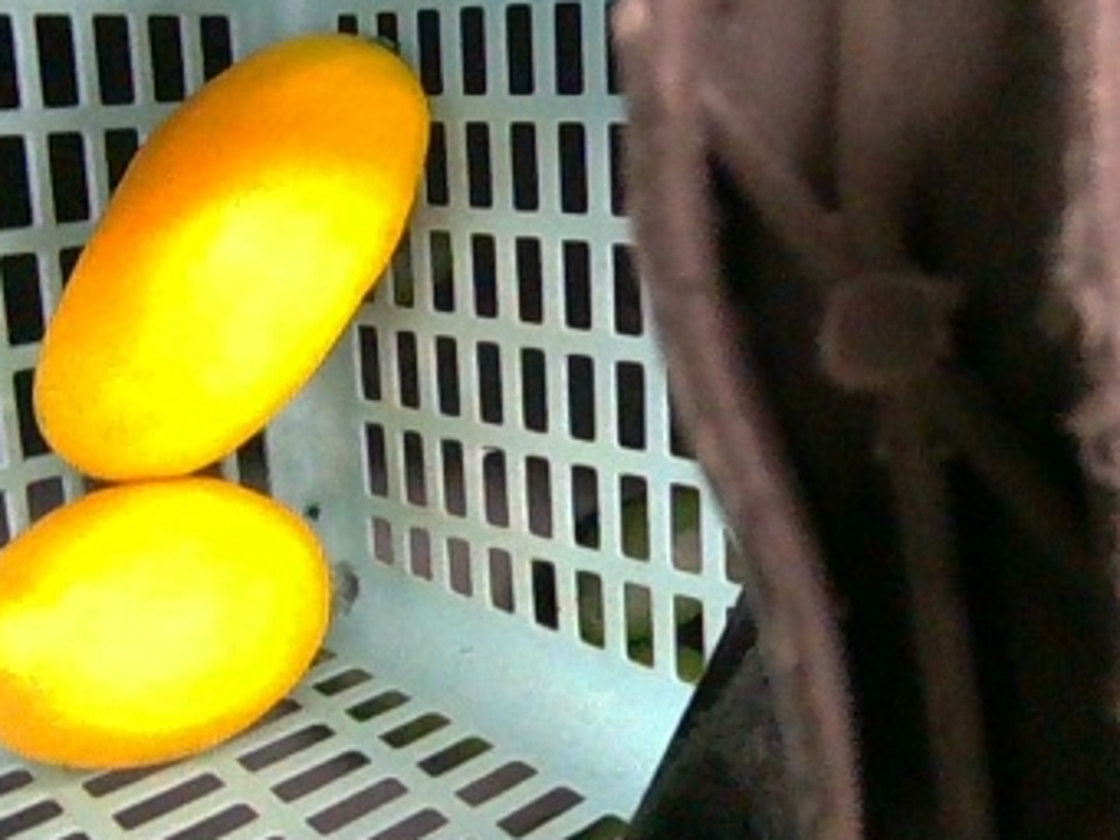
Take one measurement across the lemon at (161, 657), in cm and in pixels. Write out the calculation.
Actual size ≈ 6.2 cm
Opposite edges: (83, 501), (208, 750)
Size in pixels = √((208 - 83)² + (750 - 501)²) = 279 px
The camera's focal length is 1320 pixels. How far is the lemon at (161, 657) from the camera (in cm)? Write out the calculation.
Distance from the camera = focal length · actual size / size in pixels = 1320 · 6.2 / 279 = 29.3 cm
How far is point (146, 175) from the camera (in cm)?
27.7
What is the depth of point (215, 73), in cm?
32.4
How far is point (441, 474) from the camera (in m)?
0.338
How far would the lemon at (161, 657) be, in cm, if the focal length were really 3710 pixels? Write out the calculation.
Distance from the camera = focal length · actual size / size in pixels = 3710 · 6.2 / 279 = 82.4 cm
